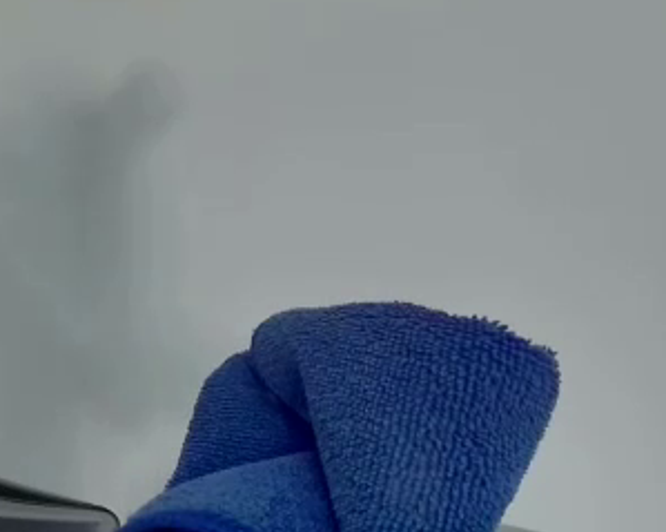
<question>Please report the distance between the lens and the blue cloth at x=377, y=457. I need it in mm.</question>
<answer>Depth: 64 mm.</answer>
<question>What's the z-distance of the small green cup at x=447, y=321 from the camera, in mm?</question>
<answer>The camera can't see the small green cup from here.</answer>
<question>Are the camera and the spot at x=382, y=250 separated by more than 150 mm? Return a boolean.</question>
<answer>True</answer>
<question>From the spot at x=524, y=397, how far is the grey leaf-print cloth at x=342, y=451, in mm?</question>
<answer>I can't answer that: there isn't a grey leaf-print cloth in the photo.</answer>
